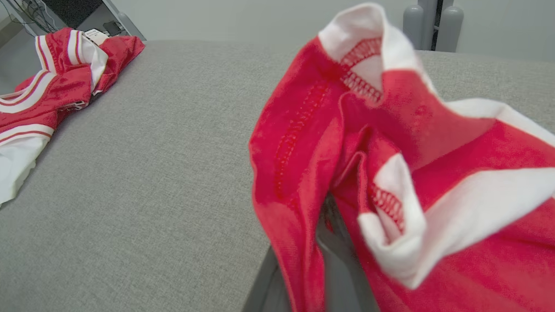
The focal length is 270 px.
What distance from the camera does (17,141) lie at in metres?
0.380

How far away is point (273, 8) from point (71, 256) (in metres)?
0.669

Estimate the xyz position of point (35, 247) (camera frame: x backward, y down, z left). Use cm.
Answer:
(-28.5, 9.2, 24.5)

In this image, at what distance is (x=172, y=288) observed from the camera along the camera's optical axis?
20.3cm

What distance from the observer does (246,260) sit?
0.194 meters

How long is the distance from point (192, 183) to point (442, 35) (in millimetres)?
569

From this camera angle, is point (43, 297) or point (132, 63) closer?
point (43, 297)

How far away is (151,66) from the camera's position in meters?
0.438

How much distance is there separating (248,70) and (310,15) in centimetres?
41.5

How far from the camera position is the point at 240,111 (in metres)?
0.297

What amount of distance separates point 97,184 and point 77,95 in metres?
0.168

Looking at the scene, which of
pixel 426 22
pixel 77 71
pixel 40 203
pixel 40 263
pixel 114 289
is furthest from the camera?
pixel 426 22

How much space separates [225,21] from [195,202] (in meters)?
0.731

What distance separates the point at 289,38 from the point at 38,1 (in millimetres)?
1602

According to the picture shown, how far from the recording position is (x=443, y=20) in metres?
0.515

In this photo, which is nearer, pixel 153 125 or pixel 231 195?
pixel 231 195

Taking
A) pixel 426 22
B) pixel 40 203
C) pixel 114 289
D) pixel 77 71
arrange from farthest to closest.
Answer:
pixel 426 22, pixel 77 71, pixel 40 203, pixel 114 289

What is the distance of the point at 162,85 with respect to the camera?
0.386m

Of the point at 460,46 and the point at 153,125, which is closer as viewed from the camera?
the point at 153,125

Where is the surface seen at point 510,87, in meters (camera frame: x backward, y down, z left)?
(-0.216, -0.061, -0.201)

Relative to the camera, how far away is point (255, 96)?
1.004ft

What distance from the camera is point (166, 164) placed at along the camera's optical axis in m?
0.282

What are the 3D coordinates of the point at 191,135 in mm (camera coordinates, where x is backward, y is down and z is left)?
(-297, -21, 89)
